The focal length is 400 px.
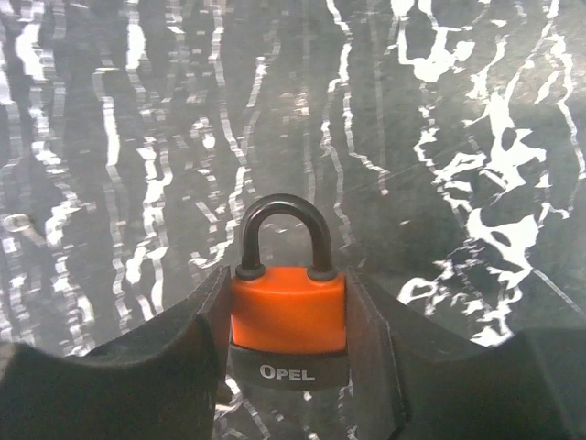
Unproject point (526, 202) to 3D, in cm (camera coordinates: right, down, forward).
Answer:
(9.8, -0.7, 16.5)

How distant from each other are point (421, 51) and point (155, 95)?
171 millimetres

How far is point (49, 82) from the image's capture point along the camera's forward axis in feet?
1.040

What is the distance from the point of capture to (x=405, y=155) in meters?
0.187

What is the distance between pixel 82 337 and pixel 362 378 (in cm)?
34.8

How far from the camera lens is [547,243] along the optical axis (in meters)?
0.164

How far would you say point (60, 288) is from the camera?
374mm

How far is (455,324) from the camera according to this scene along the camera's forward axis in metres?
0.191

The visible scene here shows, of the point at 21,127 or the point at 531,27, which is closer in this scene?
the point at 531,27

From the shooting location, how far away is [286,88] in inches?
8.34

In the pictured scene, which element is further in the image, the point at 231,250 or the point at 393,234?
the point at 231,250

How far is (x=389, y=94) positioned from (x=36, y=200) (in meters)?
0.334

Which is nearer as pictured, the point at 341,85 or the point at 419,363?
the point at 419,363

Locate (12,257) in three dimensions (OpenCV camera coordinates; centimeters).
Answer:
(-29.2, 3.9, 41.2)

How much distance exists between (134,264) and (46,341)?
193mm

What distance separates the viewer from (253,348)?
14.5 centimetres

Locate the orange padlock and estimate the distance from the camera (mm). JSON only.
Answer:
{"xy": [287, 307], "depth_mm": 138}

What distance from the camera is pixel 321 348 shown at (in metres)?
0.141
